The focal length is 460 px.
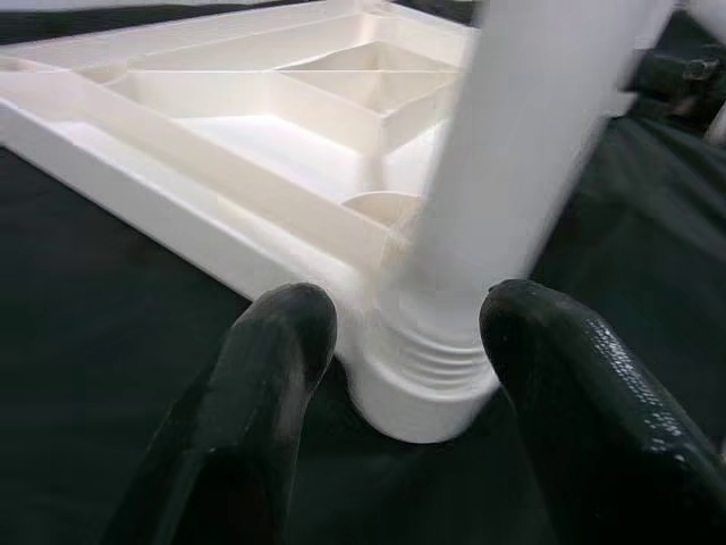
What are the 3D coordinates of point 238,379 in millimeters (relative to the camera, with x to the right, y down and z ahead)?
(-18, 15, 63)

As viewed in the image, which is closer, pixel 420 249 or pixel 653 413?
pixel 653 413

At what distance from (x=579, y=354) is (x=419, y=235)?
72mm

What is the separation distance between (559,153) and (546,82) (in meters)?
0.019

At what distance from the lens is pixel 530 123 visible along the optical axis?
10.6cm

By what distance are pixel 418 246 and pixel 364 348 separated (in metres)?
0.040

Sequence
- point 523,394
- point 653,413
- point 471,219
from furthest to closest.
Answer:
1. point 471,219
2. point 523,394
3. point 653,413

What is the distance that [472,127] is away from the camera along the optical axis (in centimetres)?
11.1

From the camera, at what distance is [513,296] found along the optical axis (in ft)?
0.295

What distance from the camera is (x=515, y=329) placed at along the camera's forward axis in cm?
8.5

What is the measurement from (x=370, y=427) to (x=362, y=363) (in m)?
0.029

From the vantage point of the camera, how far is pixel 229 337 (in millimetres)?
72

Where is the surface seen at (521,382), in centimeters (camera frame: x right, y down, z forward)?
(2.8, 2.0, 8.2)

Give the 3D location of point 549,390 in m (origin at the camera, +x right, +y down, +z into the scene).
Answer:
(0.028, 0.019, 0.071)

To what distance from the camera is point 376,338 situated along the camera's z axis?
0.487ft

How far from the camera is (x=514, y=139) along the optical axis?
108 mm

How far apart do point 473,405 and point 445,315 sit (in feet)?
0.137

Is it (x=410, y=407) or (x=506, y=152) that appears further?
(x=410, y=407)

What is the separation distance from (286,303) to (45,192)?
0.678 ft

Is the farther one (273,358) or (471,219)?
(471,219)

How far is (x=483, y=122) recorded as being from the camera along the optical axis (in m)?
0.109

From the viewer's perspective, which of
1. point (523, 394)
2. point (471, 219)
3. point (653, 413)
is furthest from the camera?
point (471, 219)

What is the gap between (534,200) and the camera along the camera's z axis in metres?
0.118
